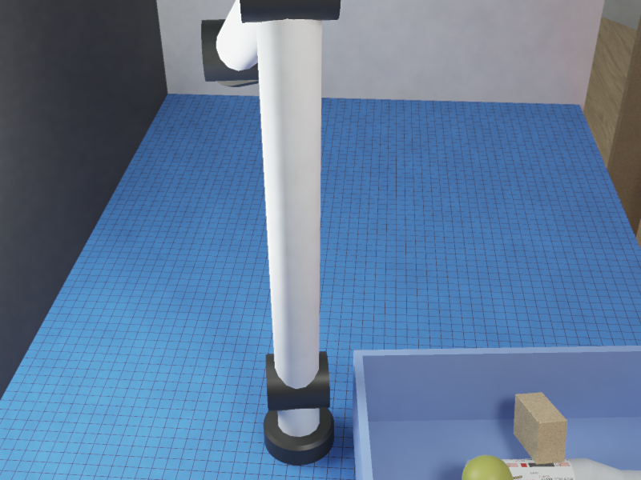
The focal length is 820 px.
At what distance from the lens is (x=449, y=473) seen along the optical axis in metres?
1.010

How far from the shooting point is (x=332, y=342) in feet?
3.979

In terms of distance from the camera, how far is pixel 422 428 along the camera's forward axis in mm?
1070

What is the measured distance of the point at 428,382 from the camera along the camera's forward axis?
41.03 inches

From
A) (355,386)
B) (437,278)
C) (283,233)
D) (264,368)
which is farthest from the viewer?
(437,278)

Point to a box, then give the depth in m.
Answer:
(540, 428), 0.932 m

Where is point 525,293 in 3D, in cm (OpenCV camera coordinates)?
(32.6, 8.5, 130.7)

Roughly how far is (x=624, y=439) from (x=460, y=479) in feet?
0.747

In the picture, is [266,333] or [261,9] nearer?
[261,9]

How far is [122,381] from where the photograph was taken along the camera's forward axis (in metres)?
1.150

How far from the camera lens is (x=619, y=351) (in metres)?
1.017

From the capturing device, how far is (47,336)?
1.229 metres

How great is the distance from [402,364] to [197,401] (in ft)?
0.960

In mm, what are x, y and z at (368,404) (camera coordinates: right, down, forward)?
(62, 213, 1063)

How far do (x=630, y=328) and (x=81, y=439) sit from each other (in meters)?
0.804

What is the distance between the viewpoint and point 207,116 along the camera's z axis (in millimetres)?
1838

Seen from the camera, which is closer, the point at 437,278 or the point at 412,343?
the point at 412,343

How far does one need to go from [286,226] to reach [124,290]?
0.616m
